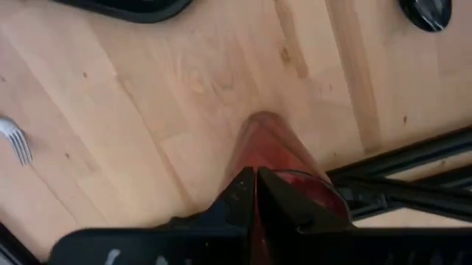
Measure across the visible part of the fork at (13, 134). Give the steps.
Real size ≈ 6.3 cm
Endpoints: (3, 118), (30, 161)
Size in the image = √((30 − 3)² + (161 − 118)²) = 51 px
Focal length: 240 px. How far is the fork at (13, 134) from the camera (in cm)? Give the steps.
Depth = focal length × real size ÷ size in the image = 240 × 6.3 ÷ 51 = 29.6 cm
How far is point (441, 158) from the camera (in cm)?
27.5
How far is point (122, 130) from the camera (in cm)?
29.6
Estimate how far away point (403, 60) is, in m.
0.250
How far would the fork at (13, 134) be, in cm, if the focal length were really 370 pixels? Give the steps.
Depth = focal length × real size ÷ size in the image = 370 × 6.3 ÷ 51 = 45.7 cm
